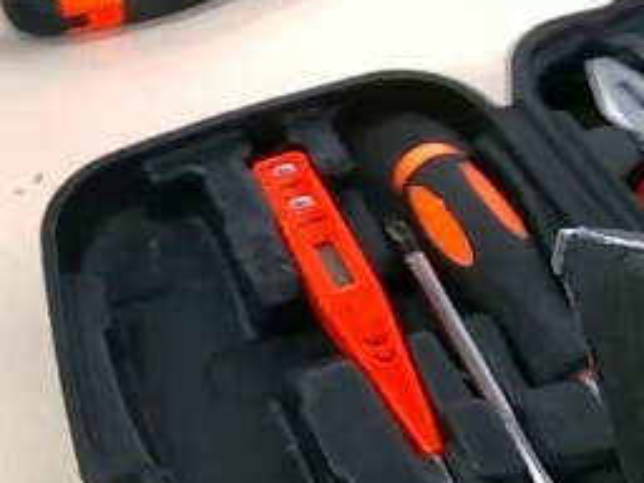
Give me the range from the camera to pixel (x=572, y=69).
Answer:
324 mm
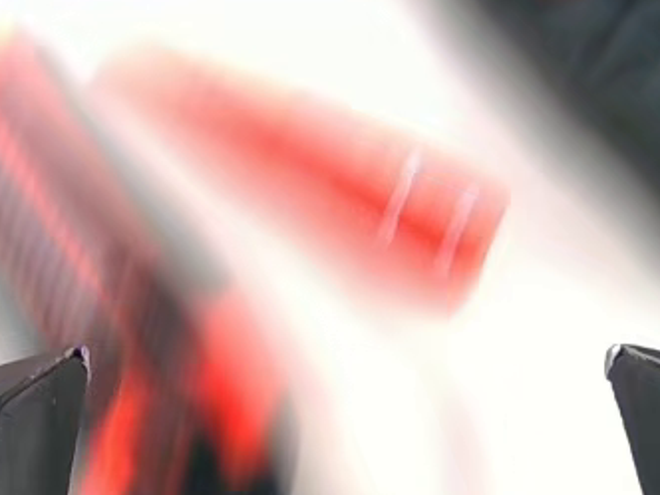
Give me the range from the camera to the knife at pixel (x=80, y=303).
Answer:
144 mm
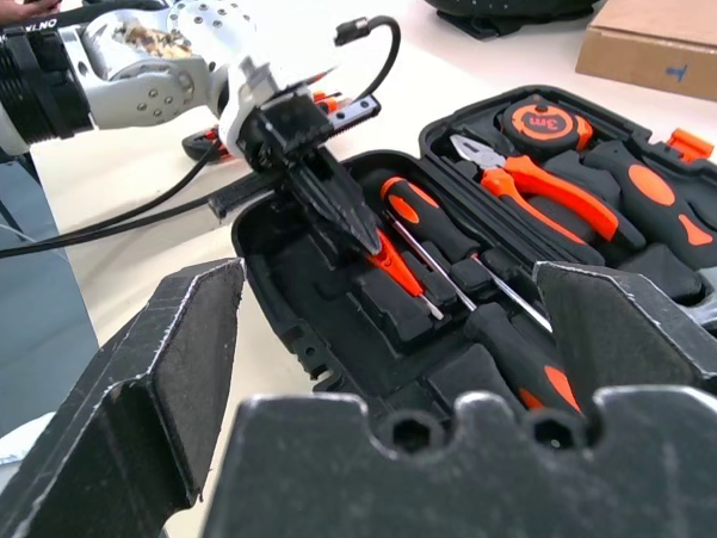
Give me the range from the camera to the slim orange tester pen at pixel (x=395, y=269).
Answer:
272 mm
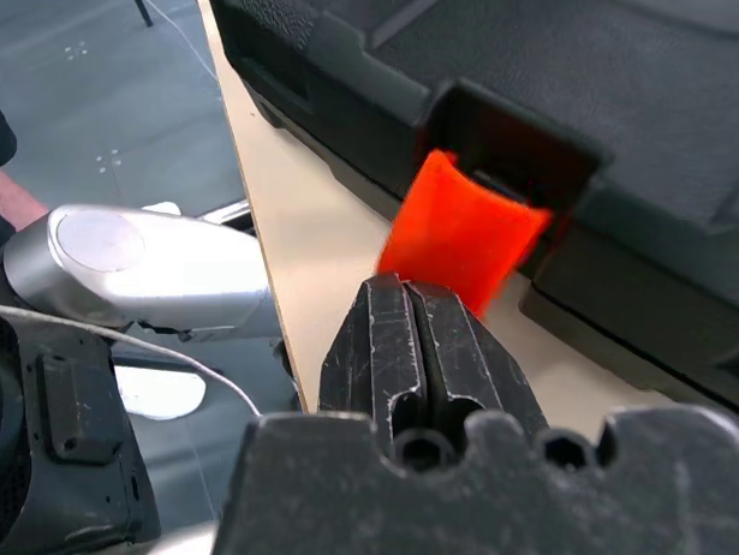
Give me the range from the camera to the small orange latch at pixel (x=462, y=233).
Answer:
95 mm
